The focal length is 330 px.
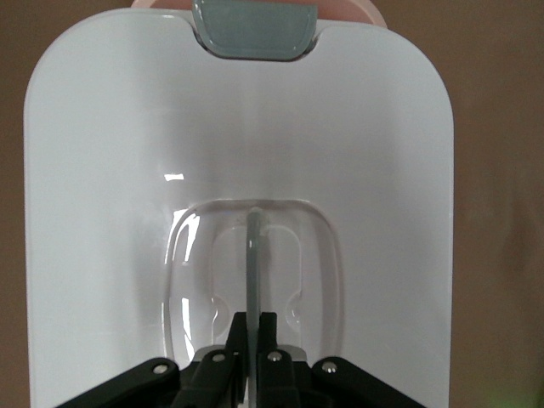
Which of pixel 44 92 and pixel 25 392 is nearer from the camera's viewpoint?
pixel 44 92

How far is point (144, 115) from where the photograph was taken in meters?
0.177

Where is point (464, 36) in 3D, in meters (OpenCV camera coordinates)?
(0.278, -0.250, 0.478)

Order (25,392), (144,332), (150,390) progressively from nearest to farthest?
(150,390) < (144,332) < (25,392)

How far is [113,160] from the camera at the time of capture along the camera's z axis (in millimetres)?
176

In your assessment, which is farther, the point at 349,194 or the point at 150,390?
the point at 349,194

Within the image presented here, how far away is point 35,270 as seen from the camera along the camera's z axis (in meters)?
0.165

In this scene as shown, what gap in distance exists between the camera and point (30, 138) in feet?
0.531

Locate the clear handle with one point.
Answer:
(256,246)

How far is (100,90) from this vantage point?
0.169 metres

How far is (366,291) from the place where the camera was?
196mm

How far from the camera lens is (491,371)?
1.757ft

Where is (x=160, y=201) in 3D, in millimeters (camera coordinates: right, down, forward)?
(-64, -4, 184)

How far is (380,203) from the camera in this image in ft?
0.631

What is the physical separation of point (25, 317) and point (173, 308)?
0.996ft

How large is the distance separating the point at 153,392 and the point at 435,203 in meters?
0.168

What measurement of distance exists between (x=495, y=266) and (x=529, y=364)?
7.40 inches

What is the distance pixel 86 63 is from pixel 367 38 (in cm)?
14.8
